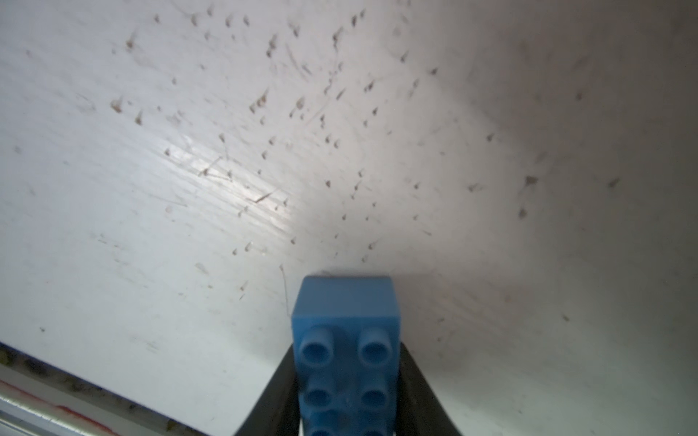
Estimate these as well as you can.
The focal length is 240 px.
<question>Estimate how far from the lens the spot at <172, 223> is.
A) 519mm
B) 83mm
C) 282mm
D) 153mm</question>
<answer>B) 83mm</answer>
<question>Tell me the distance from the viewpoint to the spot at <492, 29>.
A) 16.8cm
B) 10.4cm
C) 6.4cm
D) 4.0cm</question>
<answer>C) 6.4cm</answer>
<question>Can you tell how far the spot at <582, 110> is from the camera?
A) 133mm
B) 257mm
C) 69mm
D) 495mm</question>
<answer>C) 69mm</answer>
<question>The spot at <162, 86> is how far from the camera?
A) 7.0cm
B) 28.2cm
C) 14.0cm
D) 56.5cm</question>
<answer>A) 7.0cm</answer>
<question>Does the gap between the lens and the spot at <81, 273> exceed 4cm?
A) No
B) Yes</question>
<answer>B) Yes</answer>
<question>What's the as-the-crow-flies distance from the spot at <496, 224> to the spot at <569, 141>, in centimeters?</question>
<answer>3.0cm</answer>
